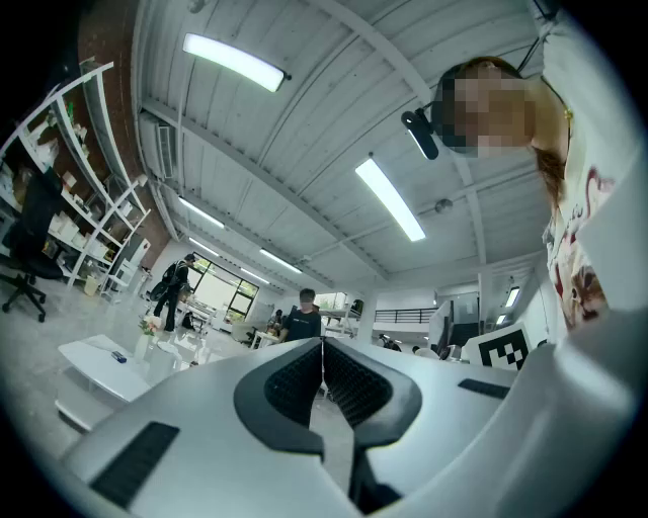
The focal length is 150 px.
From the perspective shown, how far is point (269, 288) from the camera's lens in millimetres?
6147

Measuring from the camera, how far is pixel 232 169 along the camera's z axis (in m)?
2.142

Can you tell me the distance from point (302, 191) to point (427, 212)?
1940mm

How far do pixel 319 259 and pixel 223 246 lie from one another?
355.3cm

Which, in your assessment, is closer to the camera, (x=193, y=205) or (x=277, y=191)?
(x=277, y=191)

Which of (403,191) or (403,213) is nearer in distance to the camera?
(403,213)

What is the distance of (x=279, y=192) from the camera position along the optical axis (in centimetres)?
213.2

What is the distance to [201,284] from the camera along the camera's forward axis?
491.7cm

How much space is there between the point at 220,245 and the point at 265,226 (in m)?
2.681

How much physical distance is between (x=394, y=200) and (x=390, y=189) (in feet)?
0.471

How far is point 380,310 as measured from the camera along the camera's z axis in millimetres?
6762

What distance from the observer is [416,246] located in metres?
2.556

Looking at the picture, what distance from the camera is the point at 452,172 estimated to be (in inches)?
52.95

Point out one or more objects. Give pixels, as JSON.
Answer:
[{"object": "table", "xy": [95, 366]}]

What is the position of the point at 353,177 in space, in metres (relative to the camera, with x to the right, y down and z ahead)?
(0.400, -1.082, 1.846)

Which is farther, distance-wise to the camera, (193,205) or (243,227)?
(243,227)

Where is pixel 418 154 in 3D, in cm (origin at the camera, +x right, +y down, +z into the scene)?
(107.0, -118.3, 134.0)

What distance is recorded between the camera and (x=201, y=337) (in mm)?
3360
